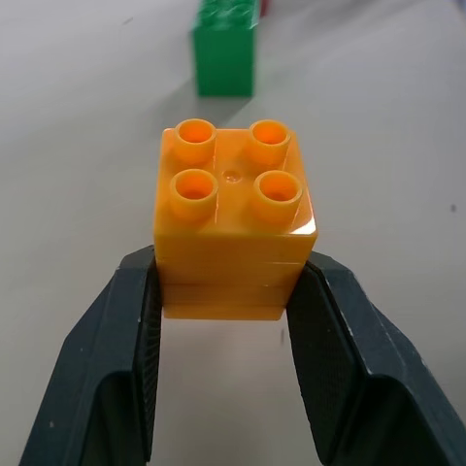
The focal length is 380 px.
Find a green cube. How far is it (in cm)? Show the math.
Position in the image: (224, 48)
Edge pixels: (192, 47), (254, 49)
Span in the image = sqrt((254 - 192)^2 + (49 - 47)^2) = 62 px
Physical span: about 3.3 cm
Distance = focal length * physical span / span in the image = 380 * 3.3 / 62 = 20.2 cm
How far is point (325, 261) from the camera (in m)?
0.085
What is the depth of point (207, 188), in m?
0.079
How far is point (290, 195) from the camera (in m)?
0.080
